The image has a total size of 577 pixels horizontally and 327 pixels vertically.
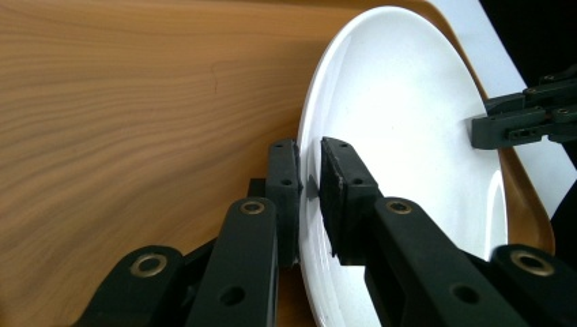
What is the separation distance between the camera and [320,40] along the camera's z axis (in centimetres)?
19.2

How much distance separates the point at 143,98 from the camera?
119 millimetres

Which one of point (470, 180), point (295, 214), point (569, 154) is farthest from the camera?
point (569, 154)

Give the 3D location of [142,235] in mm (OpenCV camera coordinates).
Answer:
(-51, 25, 103)

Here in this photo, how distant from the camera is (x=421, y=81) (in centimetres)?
18.7

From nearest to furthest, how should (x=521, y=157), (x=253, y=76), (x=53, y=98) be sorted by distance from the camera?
(x=53, y=98) < (x=253, y=76) < (x=521, y=157)

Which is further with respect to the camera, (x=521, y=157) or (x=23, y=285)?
(x=521, y=157)

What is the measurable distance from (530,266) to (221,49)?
0.469 feet

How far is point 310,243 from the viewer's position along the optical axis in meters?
0.089

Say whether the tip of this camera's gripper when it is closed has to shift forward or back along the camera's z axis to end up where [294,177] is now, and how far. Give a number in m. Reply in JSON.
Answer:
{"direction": "back", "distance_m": 0.029}

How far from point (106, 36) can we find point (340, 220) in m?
0.117

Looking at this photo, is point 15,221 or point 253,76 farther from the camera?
point 253,76

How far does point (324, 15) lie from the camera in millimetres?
203

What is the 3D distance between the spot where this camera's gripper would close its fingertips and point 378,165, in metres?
0.072

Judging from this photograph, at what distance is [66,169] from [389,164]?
0.510 ft

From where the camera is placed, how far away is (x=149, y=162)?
112 mm

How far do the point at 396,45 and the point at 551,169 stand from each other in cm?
35.4

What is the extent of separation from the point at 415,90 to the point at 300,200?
138 mm

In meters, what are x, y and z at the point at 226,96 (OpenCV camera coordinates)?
(-0.029, -0.032, 0.140)

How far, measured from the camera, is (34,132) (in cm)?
9.6

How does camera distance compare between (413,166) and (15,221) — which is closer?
(15,221)

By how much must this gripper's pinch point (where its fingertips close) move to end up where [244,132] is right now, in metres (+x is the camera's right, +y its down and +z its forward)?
(-0.031, -0.021, 0.026)

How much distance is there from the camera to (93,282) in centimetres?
9.2

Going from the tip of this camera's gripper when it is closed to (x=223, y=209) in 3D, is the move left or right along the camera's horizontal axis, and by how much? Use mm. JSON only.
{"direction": "left", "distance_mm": 37}

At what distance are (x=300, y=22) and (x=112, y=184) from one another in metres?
0.145

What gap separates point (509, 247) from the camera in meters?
0.060

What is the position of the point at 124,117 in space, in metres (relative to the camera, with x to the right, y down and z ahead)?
(-0.062, -0.017, 0.112)
